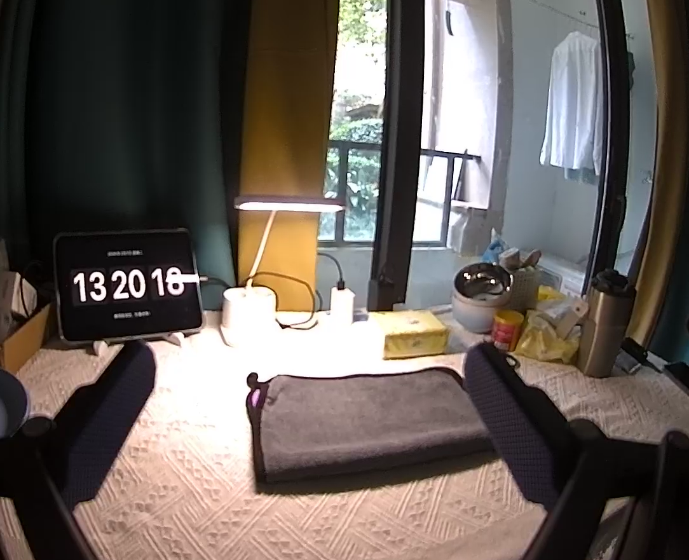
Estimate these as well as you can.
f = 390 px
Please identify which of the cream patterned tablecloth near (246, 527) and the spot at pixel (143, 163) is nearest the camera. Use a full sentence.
Looking at the cream patterned tablecloth near (246, 527) and the spot at pixel (143, 163), the camera sits closer to the cream patterned tablecloth near (246, 527).

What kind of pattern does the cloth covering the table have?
It has a raised, woven-looking geometric pattern of zigzag and diagonal lines.

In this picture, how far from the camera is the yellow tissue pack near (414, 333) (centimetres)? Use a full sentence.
From the viewpoint of this photo, the yellow tissue pack near (414, 333) is 63.2 cm away.

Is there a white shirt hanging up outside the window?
Yes, there is.

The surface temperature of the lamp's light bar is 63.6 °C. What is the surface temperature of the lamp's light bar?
63.6 °C

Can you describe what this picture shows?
A folded dark grey cloth lies on a cream-covered table between two gripper fingers, with a tablet showing a clock, a lit lamp, a yellow pack and a metal bottle near a window.

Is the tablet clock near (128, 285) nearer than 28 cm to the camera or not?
no

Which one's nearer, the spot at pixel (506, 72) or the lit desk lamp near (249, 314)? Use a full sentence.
When the spot at pixel (506, 72) and the lit desk lamp near (249, 314) are compared by distance to the camera, the closer is the lit desk lamp near (249, 314).

